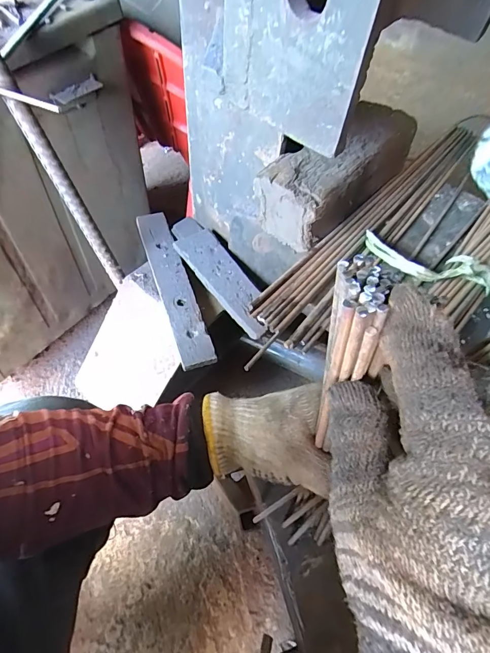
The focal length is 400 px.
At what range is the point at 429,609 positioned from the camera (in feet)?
0.46

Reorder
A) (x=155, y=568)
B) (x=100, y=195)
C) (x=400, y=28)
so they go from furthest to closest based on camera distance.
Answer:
(x=400, y=28) → (x=100, y=195) → (x=155, y=568)

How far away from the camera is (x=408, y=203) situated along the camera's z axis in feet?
1.72

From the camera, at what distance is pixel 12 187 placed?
54.4 cm

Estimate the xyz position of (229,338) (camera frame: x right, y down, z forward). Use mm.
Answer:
(-30, 23, 779)

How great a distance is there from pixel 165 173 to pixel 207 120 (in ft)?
2.25

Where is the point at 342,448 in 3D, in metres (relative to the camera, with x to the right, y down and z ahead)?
(0.048, 0.061, 0.196)

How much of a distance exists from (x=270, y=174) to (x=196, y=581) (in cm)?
60.6

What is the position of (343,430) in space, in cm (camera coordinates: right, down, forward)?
(5.0, 5.2, 20.0)

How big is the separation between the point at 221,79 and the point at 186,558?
66.1 cm

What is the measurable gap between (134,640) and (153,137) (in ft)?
3.08

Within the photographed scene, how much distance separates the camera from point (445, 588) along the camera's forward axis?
0.14 m

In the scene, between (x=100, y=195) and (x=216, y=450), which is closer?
(x=216, y=450)

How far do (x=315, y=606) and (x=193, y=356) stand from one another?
1.001 ft

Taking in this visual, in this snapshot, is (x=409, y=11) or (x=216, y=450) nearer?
(x=216, y=450)

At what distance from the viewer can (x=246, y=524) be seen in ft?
1.42

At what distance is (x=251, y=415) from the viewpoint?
312mm

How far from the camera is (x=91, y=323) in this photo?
84.8 cm

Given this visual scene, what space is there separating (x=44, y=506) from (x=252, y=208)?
423mm

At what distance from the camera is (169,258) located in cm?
62.7

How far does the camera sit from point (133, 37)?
0.60m

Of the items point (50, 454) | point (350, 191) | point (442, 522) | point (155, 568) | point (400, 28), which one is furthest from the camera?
point (400, 28)

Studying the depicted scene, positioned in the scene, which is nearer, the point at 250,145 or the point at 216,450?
the point at 216,450
